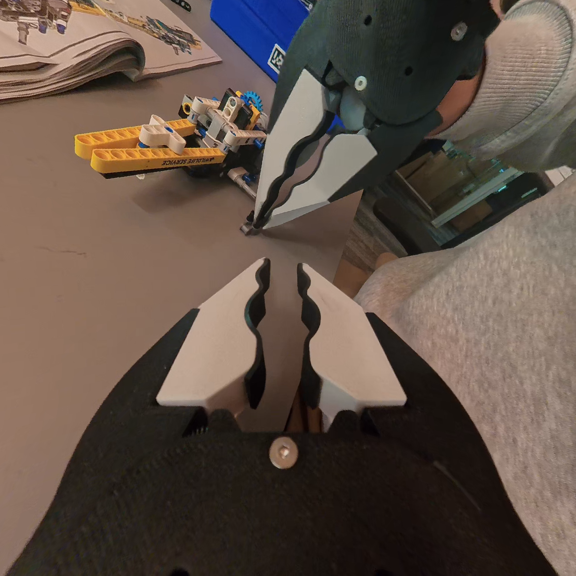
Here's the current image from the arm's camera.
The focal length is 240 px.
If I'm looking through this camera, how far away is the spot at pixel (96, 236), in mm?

around 139 mm

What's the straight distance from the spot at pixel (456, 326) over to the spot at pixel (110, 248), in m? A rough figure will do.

around 0.24 m

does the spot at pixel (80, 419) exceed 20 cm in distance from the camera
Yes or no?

no

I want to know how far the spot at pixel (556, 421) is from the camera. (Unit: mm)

around 126 mm

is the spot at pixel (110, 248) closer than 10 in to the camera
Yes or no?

yes

